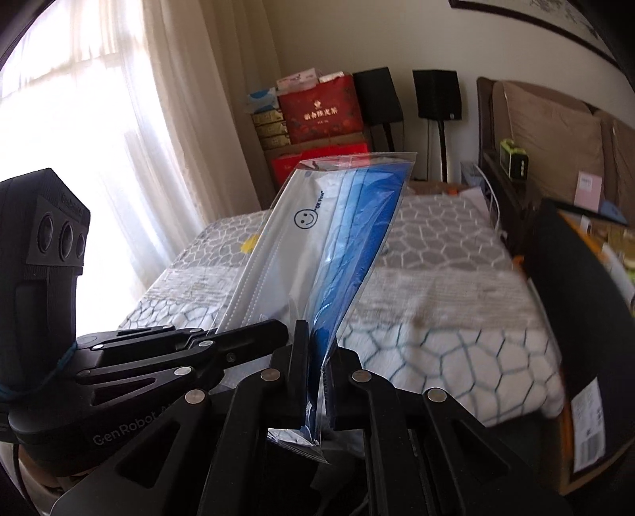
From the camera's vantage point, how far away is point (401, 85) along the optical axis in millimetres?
848

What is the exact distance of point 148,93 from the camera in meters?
0.409

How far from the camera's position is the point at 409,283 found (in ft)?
0.853

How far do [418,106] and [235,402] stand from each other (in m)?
1.129

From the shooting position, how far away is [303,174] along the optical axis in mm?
187

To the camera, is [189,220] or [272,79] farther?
[272,79]

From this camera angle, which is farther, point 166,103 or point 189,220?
point 189,220

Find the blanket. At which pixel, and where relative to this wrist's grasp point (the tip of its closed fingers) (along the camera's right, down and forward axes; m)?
(457, 310), offset (0.144, 0.010, 0.081)

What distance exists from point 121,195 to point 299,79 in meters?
0.697

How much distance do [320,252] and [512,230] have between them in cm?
57.3

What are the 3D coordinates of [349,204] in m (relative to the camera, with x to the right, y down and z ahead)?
(0.024, -0.039, 0.155)

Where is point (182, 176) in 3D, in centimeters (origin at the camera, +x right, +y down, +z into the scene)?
(-34.1, -23.1, 55.4)

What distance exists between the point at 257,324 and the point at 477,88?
4.187 feet

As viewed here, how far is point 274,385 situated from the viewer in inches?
2.93

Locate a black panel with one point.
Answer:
(572, 286)

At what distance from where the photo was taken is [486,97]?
0.672 m

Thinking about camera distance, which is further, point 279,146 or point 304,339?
point 279,146

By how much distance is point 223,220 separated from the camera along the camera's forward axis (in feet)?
1.888

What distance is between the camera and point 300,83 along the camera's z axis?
0.695 meters

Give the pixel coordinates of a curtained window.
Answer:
(79, 139)
